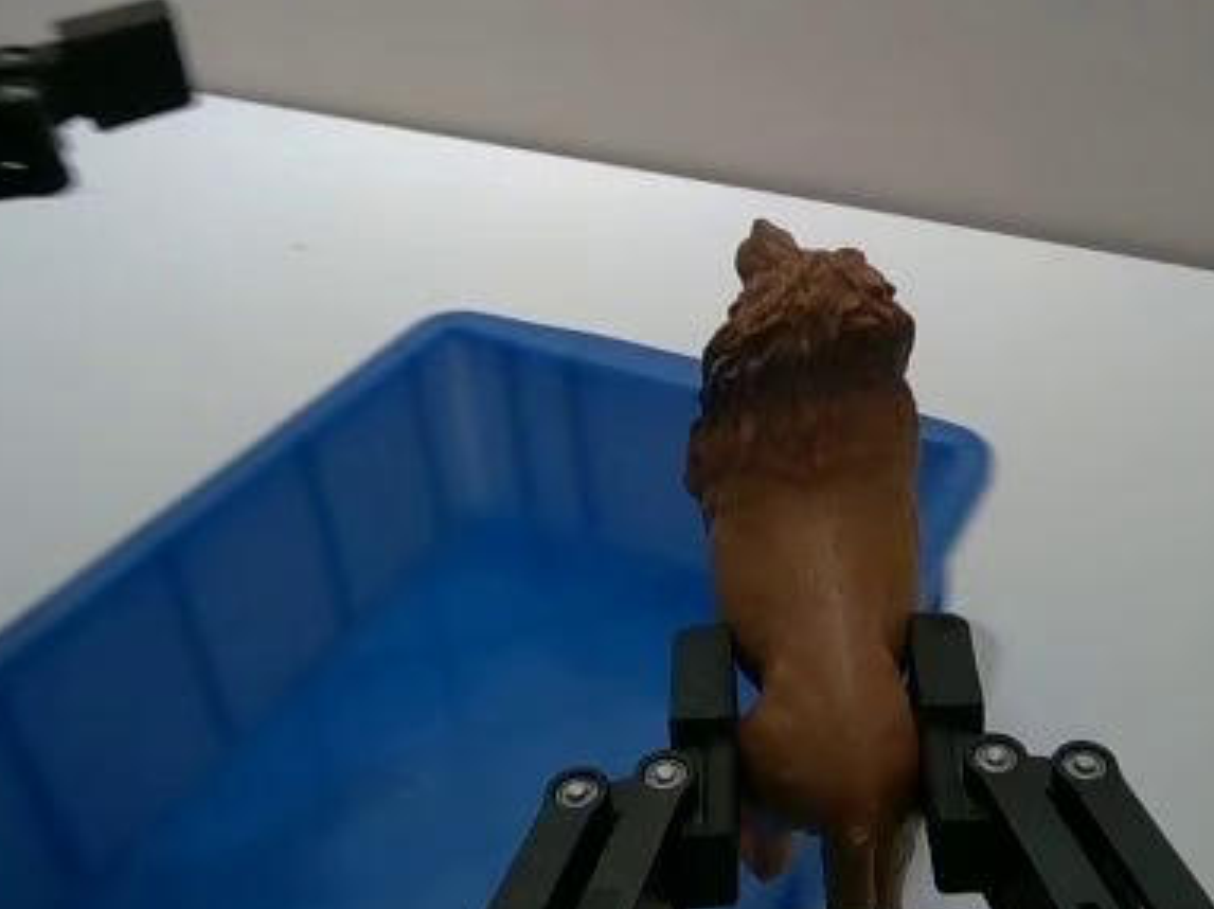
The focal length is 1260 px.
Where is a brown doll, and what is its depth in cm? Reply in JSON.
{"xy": [799, 500], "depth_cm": 16.3}
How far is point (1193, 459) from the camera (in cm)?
43.8
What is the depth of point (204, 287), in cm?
54.2
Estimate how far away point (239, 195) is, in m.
0.620
